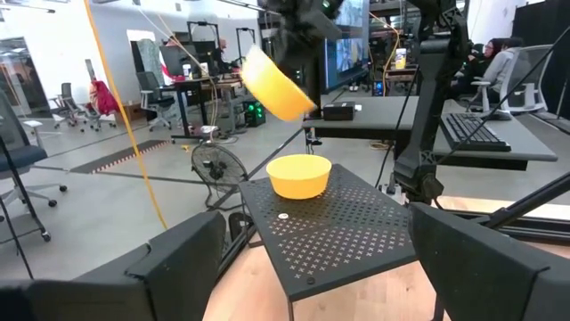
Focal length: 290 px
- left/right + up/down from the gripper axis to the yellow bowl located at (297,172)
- right: 0.6 centimeters, down: 12.5 centimeters
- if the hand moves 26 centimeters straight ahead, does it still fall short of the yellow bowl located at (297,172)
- yes
